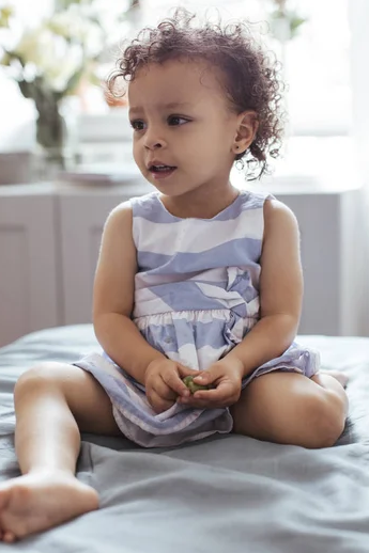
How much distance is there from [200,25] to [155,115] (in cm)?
18

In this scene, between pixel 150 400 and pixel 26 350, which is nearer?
pixel 150 400

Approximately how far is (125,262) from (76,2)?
4.82ft

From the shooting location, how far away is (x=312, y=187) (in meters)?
2.06

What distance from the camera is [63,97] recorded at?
2.39 metres

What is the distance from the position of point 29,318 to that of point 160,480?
1.40 metres

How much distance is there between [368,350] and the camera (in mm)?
1414

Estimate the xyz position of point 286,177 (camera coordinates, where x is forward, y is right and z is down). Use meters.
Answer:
(2.10, 0.25, -0.24)

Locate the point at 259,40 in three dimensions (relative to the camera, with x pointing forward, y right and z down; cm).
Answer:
(128, 11, -35)

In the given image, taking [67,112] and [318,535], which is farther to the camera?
[67,112]

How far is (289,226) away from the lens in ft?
4.02

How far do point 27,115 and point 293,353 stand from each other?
1.71 meters

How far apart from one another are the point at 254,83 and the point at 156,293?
329mm

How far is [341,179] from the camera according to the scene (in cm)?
216

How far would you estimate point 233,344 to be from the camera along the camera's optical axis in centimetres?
112

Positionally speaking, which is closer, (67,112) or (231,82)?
(231,82)

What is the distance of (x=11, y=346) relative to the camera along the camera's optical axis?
1467 millimetres

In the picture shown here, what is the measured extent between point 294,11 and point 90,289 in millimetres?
892

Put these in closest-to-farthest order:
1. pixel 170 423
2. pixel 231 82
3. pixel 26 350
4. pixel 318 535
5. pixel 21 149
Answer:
pixel 318 535 → pixel 170 423 → pixel 231 82 → pixel 26 350 → pixel 21 149

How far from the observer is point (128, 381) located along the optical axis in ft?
3.65

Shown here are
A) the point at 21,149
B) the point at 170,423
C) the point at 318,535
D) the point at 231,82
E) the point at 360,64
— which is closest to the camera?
the point at 318,535

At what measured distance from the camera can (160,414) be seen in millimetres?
1010

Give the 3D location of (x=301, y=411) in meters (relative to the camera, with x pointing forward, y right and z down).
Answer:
(1.00, 0.13, 0.16)
